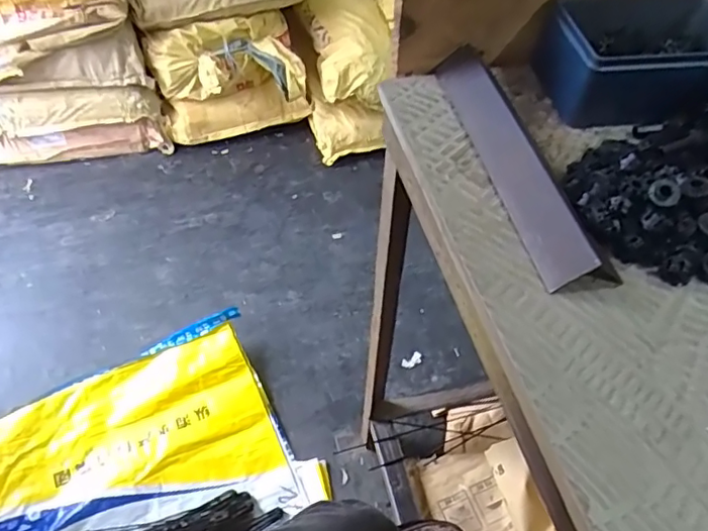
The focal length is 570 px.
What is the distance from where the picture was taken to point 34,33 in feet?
4.607

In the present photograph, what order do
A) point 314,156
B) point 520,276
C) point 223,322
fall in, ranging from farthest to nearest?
point 314,156
point 223,322
point 520,276

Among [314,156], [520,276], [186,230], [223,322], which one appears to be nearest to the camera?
[520,276]

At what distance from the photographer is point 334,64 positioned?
5.125 ft

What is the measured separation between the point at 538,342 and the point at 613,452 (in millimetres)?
69

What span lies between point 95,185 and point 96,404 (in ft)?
2.431

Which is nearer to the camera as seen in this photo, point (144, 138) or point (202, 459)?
point (202, 459)

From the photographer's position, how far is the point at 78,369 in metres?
1.207

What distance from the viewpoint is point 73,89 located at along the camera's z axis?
1.535 m

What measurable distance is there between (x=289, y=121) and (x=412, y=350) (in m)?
0.827

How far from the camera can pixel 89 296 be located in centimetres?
138.2

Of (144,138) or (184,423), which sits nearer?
(184,423)

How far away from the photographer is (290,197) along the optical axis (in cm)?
158.6

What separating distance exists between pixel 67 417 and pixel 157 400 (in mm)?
178

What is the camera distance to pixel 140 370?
1193 mm

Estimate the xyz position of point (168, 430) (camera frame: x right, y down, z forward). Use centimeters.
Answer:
(-36.4, 32.3, 112.0)

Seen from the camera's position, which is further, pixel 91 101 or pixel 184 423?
pixel 91 101

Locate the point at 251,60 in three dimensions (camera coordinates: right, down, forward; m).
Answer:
(-0.286, -0.576, 1.604)

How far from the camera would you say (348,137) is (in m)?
1.619

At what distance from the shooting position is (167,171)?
1.690 metres

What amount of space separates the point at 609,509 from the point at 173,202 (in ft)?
4.892

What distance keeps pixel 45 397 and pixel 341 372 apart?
60.8cm

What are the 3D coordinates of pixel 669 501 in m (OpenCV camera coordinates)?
(0.155, 0.116, 0.281)
